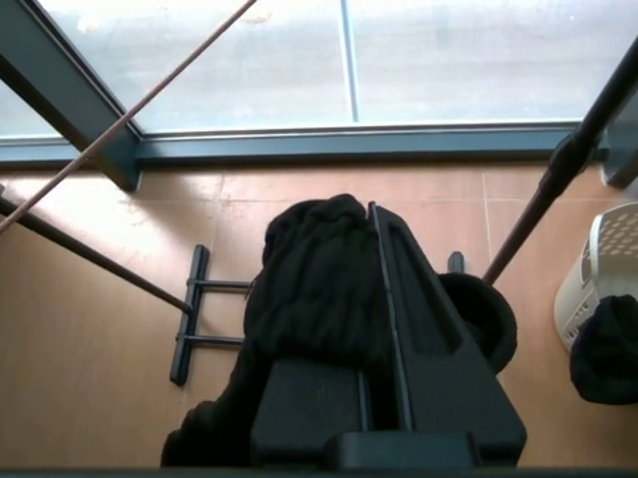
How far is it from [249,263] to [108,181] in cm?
63.0

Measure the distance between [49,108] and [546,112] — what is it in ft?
4.506

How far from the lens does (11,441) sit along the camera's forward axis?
1.191 metres

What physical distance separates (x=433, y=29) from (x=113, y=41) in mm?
814

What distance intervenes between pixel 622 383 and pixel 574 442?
299mm

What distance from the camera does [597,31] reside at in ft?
3.247

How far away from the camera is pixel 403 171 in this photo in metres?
1.342

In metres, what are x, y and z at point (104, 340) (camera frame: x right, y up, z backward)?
(-0.631, -0.299, -1.270)

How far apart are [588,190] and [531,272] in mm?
321

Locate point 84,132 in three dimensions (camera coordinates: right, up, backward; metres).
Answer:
(-0.661, 0.301, -1.220)

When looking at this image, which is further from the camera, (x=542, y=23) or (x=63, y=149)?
(x=63, y=149)

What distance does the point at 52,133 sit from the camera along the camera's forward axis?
5.068 feet

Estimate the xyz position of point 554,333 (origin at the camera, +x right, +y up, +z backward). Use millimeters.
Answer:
(605, -244, -1088)

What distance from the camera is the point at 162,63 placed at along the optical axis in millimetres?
1185

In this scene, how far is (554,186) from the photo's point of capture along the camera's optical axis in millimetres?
458

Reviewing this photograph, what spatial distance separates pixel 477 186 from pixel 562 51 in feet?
1.343

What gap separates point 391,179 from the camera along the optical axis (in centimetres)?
133.7

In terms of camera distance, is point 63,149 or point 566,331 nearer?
point 566,331

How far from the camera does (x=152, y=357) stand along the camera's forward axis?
1.227m

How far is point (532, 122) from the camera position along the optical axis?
1.280 meters
